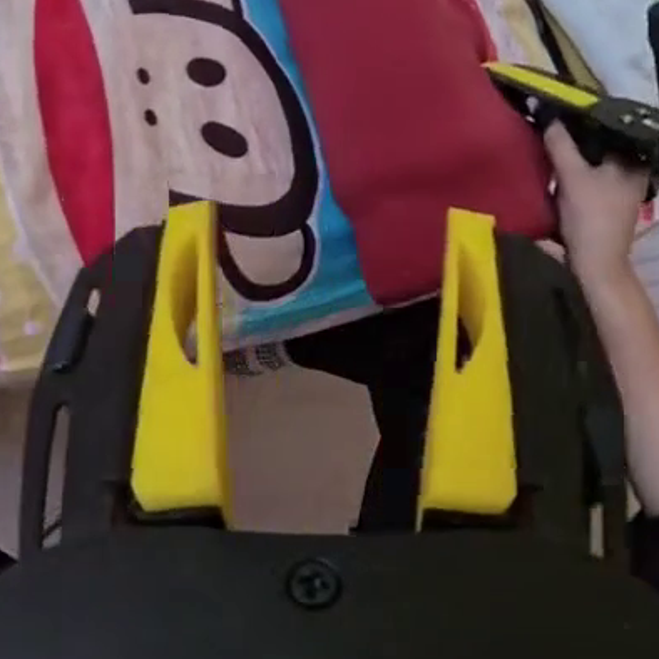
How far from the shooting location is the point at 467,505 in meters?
0.069

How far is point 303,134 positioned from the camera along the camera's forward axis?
0.793ft

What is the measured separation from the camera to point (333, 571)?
2.21 inches

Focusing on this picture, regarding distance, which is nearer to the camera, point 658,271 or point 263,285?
point 263,285

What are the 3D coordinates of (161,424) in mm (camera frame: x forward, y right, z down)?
(75, -27, 16)

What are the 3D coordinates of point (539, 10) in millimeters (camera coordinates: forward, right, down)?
(612, 358, -511)

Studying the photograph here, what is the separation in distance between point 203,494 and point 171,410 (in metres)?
0.016

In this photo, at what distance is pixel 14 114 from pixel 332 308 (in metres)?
0.191

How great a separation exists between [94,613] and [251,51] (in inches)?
10.07

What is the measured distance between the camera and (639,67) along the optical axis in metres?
0.561

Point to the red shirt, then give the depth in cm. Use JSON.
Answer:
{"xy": [363, 67], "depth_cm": 23.0}

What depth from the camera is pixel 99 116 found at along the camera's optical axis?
16.9cm

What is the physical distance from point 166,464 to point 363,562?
0.034 metres

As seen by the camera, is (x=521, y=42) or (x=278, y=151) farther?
(x=521, y=42)

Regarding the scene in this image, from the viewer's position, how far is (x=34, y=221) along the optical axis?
0.157 metres

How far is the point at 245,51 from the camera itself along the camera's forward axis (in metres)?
0.222

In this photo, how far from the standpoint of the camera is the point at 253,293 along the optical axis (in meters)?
0.229

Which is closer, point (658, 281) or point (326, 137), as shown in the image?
point (326, 137)
